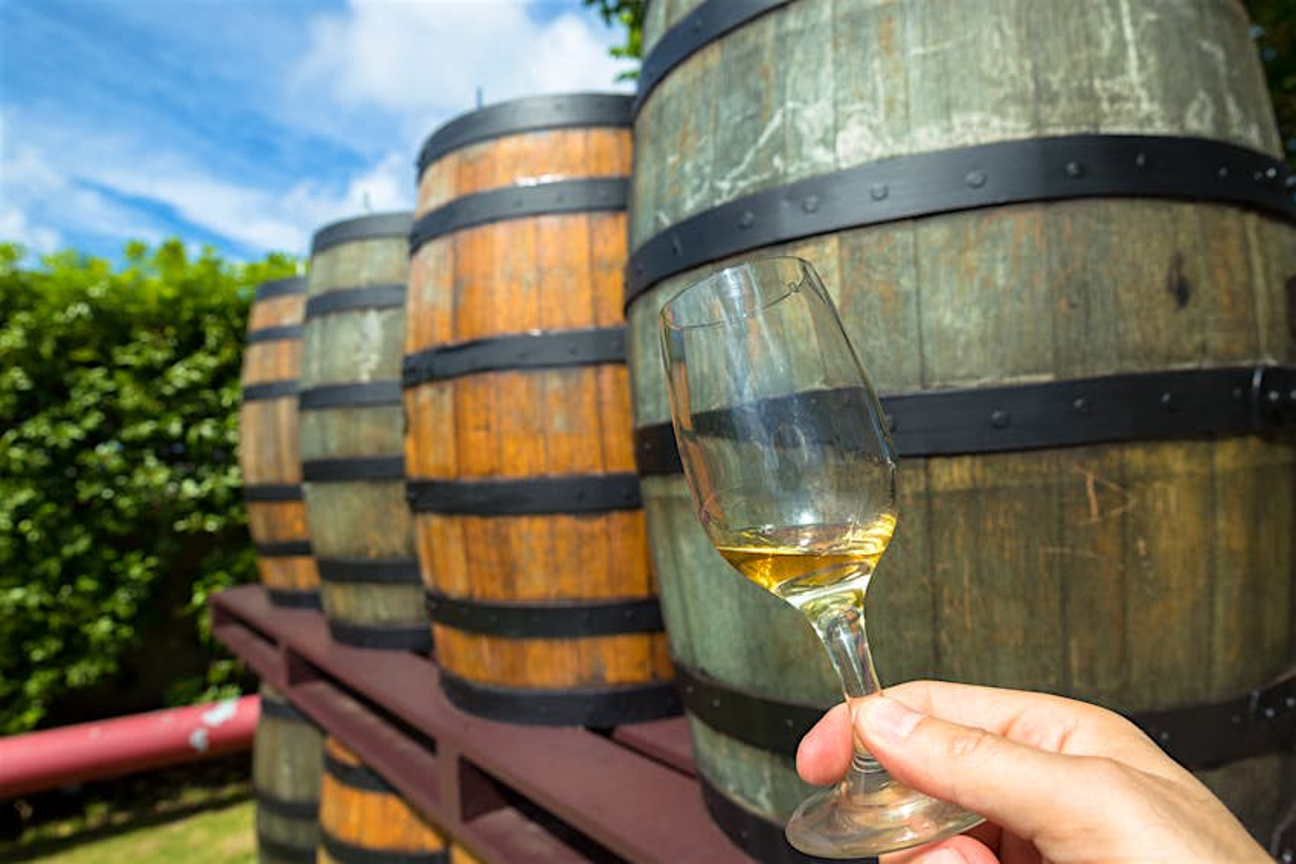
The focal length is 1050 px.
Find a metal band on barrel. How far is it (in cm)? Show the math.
Pixel: (968, 194)
Edge pixels: (630, 258), (1279, 162)
Apparent span = sqrt((1279 - 630)^2 + (258 - 162)^2) = 656 px
Real span ≈ 56.5 cm
Distance from the camera = focal length * real span / apparent span = 1050 * 56.5 / 656 = 90.4 cm
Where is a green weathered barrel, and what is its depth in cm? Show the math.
Pixel: (360, 433)
Edge pixels: (351, 220), (369, 646)
Apparent span = sqrt((369 - 351)^2 + (646 - 220)^2) = 426 px
Real span ≈ 85.0 cm
Distance from the camera = focal length * real span / apparent span = 1050 * 85.0 / 426 = 209.5 cm
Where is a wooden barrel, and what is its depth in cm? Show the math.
Pixel: (528, 419)
Edge pixels: (510, 104), (551, 721)
Apparent span = sqrt((551 - 510)^2 + (721 - 104)^2) = 618 px
Real span ≈ 88.3 cm
Distance from the camera = focal length * real span / apparent span = 1050 * 88.3 / 618 = 150.0 cm
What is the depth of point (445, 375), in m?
1.521
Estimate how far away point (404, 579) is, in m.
2.063
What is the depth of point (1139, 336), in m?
0.878
